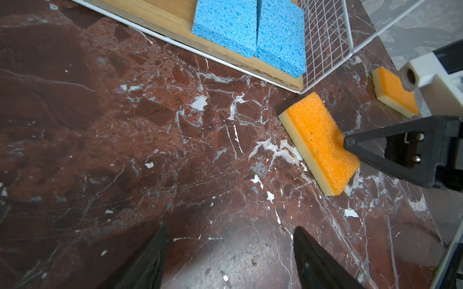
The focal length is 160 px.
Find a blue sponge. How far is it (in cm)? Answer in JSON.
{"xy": [225, 19], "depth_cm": 18.9}
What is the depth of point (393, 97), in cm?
33.3
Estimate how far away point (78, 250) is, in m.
0.112
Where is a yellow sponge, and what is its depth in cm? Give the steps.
Pixel: (307, 121)
Endpoints: (296, 103), (346, 184)
Size in pixels = √((346 - 296)² + (184 - 103)²) = 95 px
Actual size ≈ 11.7 cm
Distance = focal length × actual size / size in pixels = 160 × 11.7 / 95 = 19.7 cm
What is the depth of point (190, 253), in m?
0.137
